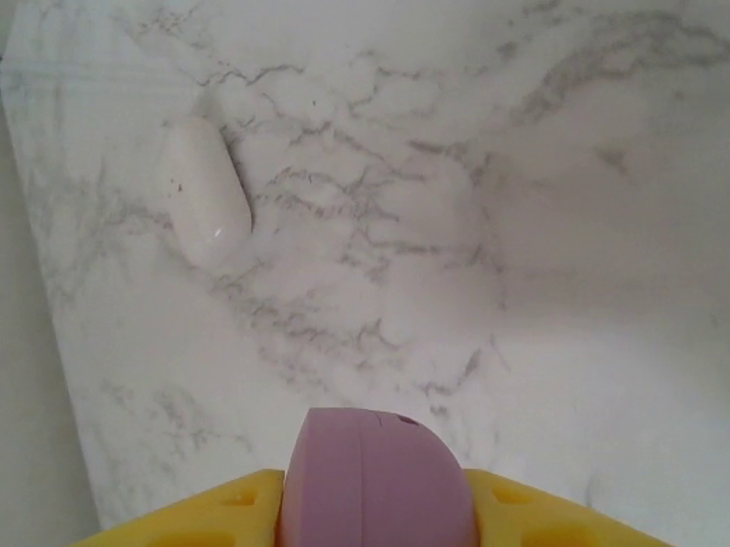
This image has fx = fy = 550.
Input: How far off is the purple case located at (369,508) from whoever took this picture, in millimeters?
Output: 69 millimeters.
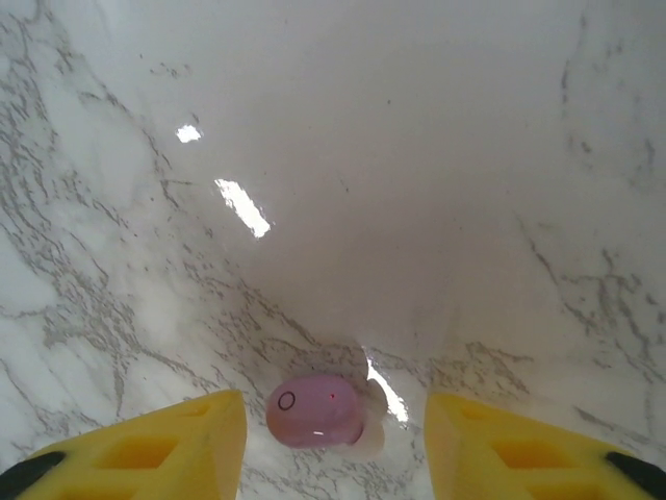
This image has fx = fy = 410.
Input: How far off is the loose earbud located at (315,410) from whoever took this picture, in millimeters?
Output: 88 millimeters.
